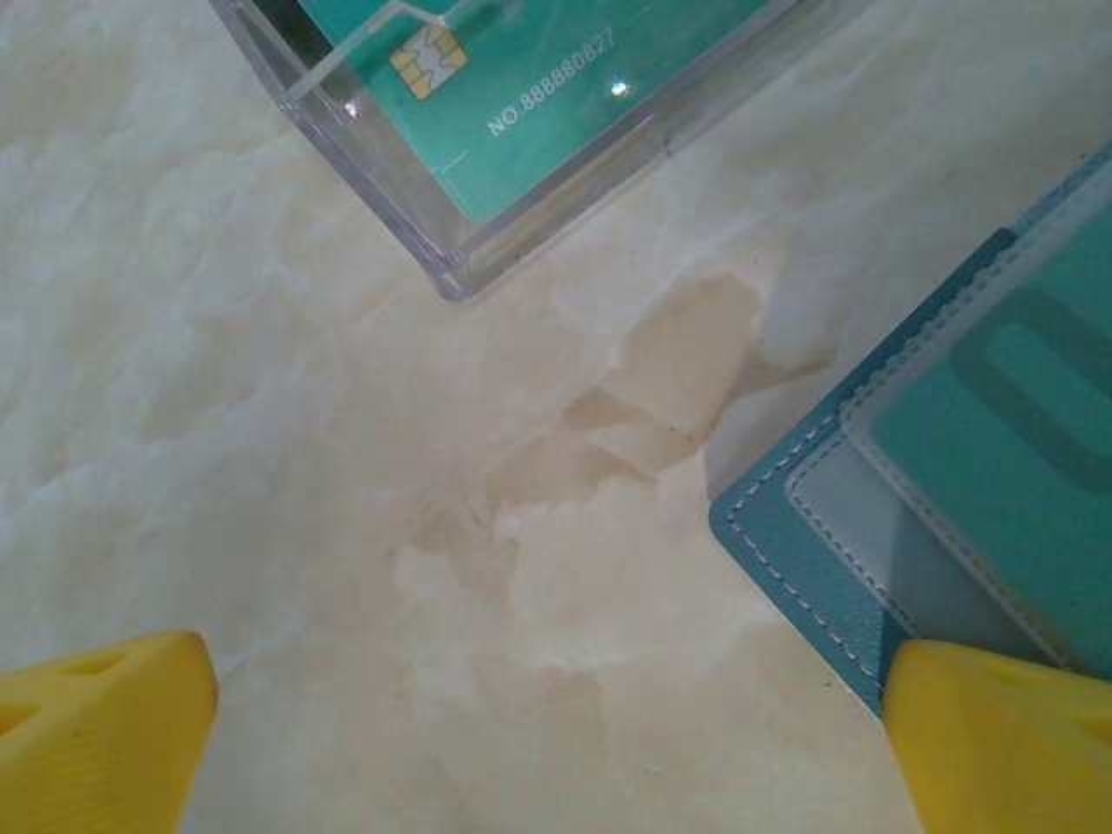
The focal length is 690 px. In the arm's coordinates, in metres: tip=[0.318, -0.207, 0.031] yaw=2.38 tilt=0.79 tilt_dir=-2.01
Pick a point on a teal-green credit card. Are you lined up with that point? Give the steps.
Teal-green credit card: at (1025, 417)
Going straight down, the gripper lands at: (588, 664)
Gap right in the image ≈ 0.064 m
Gap up in the image ≈ 0.034 m
Image right, in the arm's axes = (cos(yaw), sin(yaw)) = (cos(2.38), sin(2.38)) = (-0.724, 0.690)
Image up, in the arm's axes = (-sin(yaw), cos(yaw)) = (-0.690, -0.724)
Move = gap right * image right + gap up * image up = 0.064 * (-0.724, 0.690) + 0.034 * (-0.690, -0.724) = (-0.070, 0.020) m
New position = tip + move = (0.318, -0.207) + (-0.070, 0.020) = (0.248, -0.187) m
Distance to move = sqrt((-0.070)^2 + 0.020^2) = 0.073 m
Lined up (within 0.02 m)? 0.073 >= 0.02, so no
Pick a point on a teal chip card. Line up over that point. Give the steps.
Teal chip card: at (522, 105)
Going straight down, the gripper lands at: (588, 664)
Gap right in the image ≈ -0.004 m
Gap up in the image ≈ 0.093 m
Image right, in the arm's axes = (cos(yaw), sin(yaw)) = (cos(2.38), sin(2.38)) = (-0.724, 0.690)
Image up, in the arm's axes = (-sin(yaw), cos(yaw)) = (-0.690, -0.724)
Move = gap right * image right + gap up * image up = -0.004 * (-0.724, 0.690) + 0.093 * (-0.690, -0.724) = (-0.061, -0.070) m
New position = tip + move = (0.318, -0.207) + (-0.061, -0.070) = (0.257, -0.277) m
Distance to move = sqrt((-0.061)^2 + (-0.070)^2) = 0.093 m
Already lined up (within 0.02 m)? 0.093 >= 0.02, so no
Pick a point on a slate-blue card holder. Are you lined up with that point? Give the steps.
Slate-blue card holder: at (803, 530)
Going straight down, the gripper lands at: (588, 664)
Gap right in the image ≈ 0.035 m
Gap up in the image ≈ 0.020 m
Image right, in the arm's axes = (cos(yaw), sin(yaw)) = (cos(2.38), sin(2.38)) = (-0.724, 0.690)
Image up, in the arm's axes = (-sin(yaw), cos(yaw)) = (-0.690, -0.724)
Move = gap right * image right + gap up * image up = 0.035 * (-0.724, 0.690) + 0.020 * (-0.690, -0.724) = (-0.039, 0.010) m
New position = tip + move = (0.318, -0.207) + (-0.039, 0.010) = (0.279, -0.197) m
Distance to move = sqrt((-0.039)^2 + 0.010^2) = 0.040 m
Lined up (within 0.02 m)? 0.040 >= 0.02, so no
